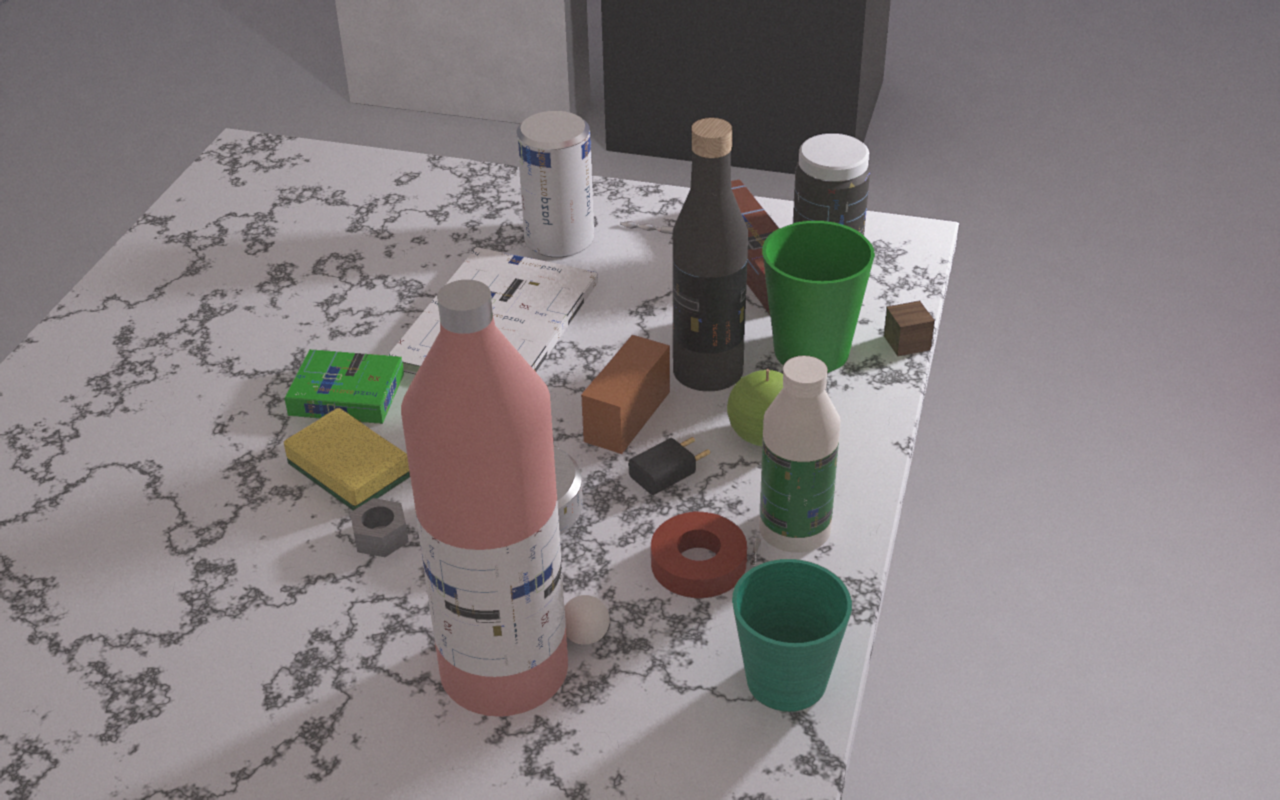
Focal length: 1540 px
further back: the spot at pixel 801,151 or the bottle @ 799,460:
spot at pixel 801,151
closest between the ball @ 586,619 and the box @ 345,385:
ball
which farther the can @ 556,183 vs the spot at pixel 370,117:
spot at pixel 370,117
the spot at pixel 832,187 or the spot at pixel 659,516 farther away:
spot at pixel 832,187
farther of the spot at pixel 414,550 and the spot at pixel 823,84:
spot at pixel 823,84
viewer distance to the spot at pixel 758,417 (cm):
119
